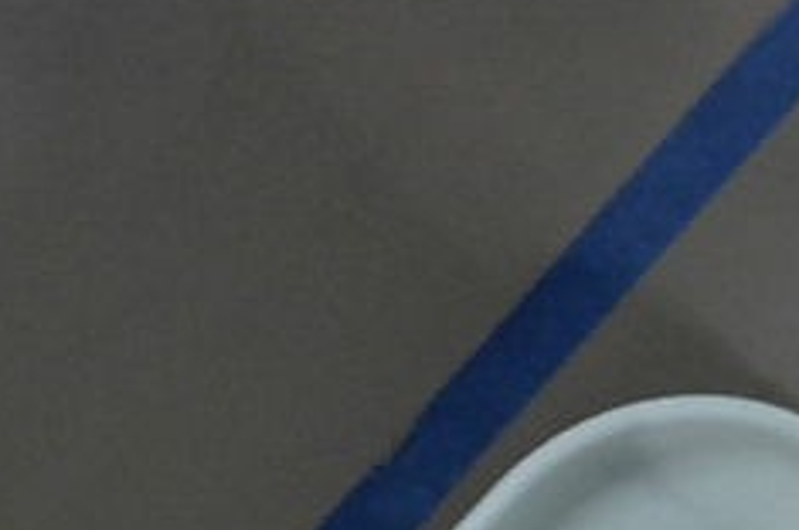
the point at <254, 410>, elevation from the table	0 millimeters
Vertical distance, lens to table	227 millimeters
